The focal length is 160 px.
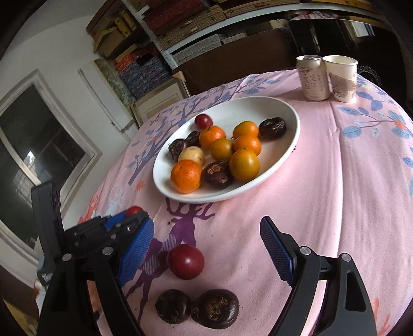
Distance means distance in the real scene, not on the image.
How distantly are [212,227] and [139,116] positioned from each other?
1501mm

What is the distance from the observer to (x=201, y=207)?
8.30 inches

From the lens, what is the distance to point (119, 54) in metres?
1.045

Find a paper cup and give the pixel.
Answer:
(342,78)

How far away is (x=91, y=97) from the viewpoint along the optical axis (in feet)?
3.300

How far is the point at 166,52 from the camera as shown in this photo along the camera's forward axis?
0.925m

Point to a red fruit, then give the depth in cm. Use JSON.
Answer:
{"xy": [186, 261], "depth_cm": 13.9}

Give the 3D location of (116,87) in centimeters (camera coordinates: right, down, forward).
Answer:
(-90.4, -88.4, 121.0)

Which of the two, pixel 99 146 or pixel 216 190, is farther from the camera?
pixel 99 146

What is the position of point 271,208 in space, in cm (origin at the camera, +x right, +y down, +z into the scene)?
(7.1, 3.5, 16.4)

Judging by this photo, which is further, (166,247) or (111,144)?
(111,144)

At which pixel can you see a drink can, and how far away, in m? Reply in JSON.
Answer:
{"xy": [311, 78], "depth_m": 0.207}

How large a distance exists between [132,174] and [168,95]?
3.284 ft

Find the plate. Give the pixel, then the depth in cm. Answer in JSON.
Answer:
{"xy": [258, 109], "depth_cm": 28.1}

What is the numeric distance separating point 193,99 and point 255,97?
0.330 metres

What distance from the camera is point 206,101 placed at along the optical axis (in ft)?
1.529

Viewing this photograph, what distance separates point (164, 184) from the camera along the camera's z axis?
23.7 cm

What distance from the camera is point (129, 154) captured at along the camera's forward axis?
1.598 ft

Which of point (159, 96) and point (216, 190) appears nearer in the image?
point (216, 190)

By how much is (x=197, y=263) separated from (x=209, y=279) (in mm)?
24

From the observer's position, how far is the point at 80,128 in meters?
0.967
